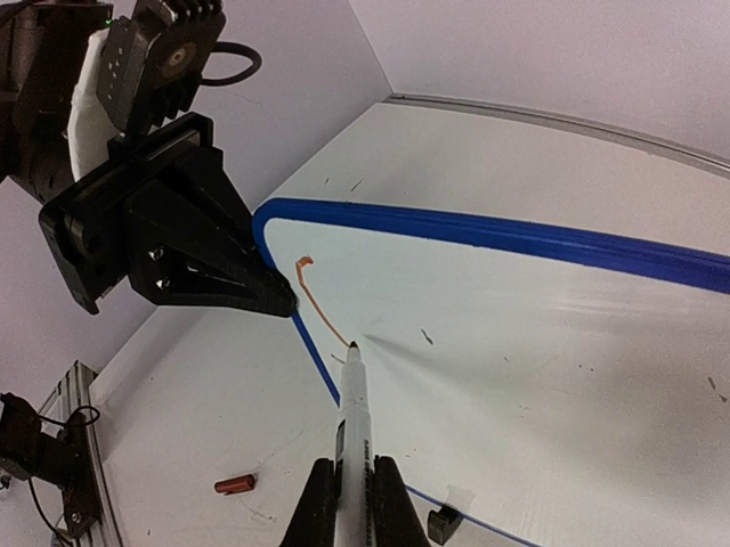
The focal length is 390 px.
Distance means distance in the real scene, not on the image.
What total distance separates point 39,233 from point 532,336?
60.7 cm

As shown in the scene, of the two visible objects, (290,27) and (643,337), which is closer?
(643,337)

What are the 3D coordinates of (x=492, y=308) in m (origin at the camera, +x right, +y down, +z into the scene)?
(0.034, 0.008, 0.094)

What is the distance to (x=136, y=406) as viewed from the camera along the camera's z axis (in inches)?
17.61

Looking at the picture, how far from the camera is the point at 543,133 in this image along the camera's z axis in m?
0.426

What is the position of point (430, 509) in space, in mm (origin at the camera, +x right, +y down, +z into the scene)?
(52, 164, 238)

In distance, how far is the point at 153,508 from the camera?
0.331 meters

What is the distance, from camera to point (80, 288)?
0.149 metres

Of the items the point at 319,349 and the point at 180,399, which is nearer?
the point at 319,349

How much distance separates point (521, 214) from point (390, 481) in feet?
1.130

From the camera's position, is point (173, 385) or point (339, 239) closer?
point (339, 239)

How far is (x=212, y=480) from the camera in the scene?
1.076ft

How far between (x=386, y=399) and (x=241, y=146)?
521 mm

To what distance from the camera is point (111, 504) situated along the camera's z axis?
35.6 centimetres

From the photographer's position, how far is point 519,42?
0.418 meters

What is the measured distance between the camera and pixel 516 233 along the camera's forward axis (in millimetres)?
77

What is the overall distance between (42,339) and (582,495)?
0.691 meters
